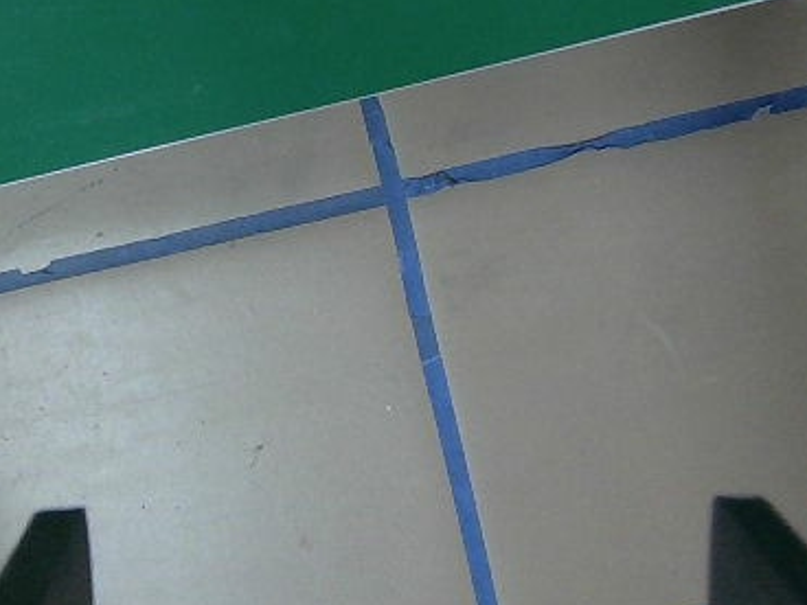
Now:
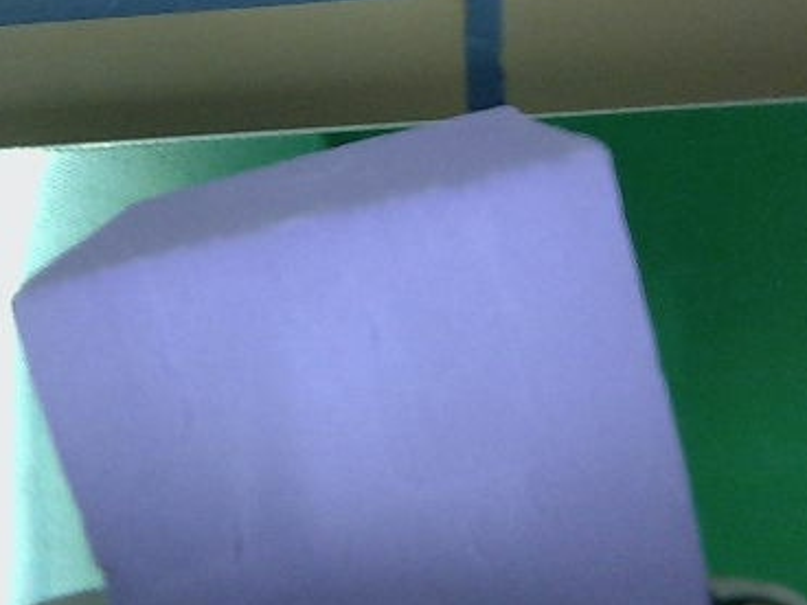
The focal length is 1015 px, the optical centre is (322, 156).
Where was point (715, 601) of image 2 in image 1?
on the gripper
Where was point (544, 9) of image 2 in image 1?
out of view
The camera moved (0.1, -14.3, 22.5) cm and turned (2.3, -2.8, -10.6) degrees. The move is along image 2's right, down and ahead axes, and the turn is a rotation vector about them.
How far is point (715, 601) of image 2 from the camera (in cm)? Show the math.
In image 1: it moves with the camera, so can't triangulate
Depth by eye ≈ 11.5 cm
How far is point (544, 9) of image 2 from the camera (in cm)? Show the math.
In image 1: out of view, so can't triangulate
Depth by eye ≈ 26.5 cm
